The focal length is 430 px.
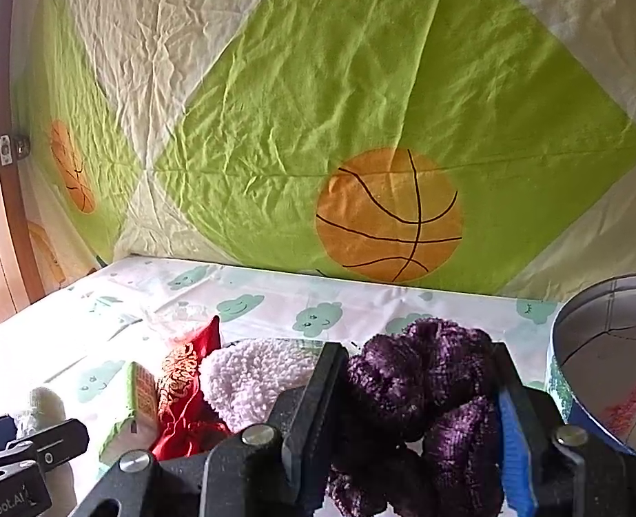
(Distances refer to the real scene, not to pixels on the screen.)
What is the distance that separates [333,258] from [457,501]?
38.2cm

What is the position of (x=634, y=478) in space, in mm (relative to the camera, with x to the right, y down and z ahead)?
(57, 44, 56)

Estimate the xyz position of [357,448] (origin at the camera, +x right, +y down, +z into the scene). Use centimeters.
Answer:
(0.8, 4.7, 9.8)

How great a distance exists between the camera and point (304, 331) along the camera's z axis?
0.396m

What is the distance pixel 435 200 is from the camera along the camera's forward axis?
372mm

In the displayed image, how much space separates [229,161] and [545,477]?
0.437 metres

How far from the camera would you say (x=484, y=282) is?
1.339 ft

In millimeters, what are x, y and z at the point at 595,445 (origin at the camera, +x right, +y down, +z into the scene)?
(51, 37, 63)

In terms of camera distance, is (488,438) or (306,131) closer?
(488,438)

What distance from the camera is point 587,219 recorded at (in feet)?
1.078

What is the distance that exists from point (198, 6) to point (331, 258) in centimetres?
32.2

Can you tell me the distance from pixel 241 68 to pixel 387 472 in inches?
15.84

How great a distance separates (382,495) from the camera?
0.303 feet

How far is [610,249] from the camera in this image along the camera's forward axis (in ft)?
1.092

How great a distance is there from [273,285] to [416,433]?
40.7cm

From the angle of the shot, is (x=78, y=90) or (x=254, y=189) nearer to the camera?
(x=254, y=189)

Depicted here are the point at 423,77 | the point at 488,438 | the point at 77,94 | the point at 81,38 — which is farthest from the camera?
the point at 77,94

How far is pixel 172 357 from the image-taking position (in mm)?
279

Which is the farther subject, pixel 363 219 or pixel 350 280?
pixel 350 280

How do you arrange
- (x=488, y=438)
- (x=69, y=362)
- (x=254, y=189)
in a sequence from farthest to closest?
(x=254, y=189) → (x=69, y=362) → (x=488, y=438)

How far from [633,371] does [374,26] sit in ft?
1.178

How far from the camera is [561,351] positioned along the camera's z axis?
0.845 ft

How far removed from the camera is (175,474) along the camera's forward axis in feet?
0.252
